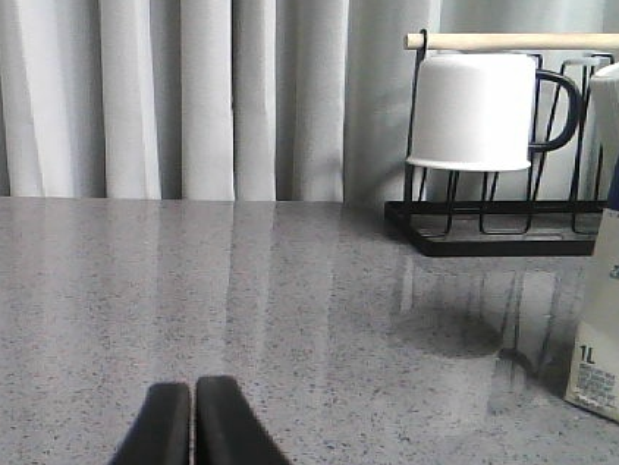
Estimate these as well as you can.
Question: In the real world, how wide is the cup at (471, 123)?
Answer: ~3.5 in

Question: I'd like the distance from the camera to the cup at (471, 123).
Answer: ~22.0 in

